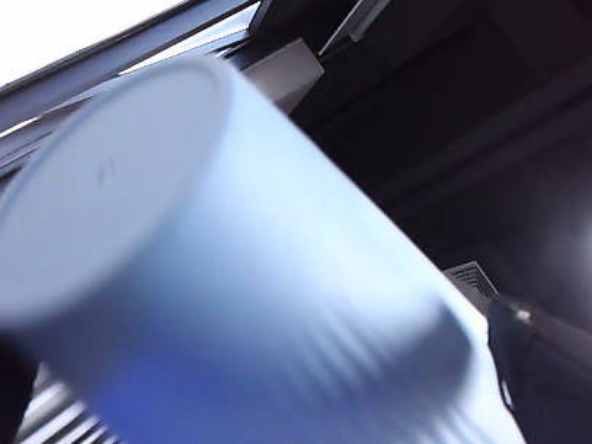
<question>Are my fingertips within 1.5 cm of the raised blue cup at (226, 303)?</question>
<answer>No</answer>
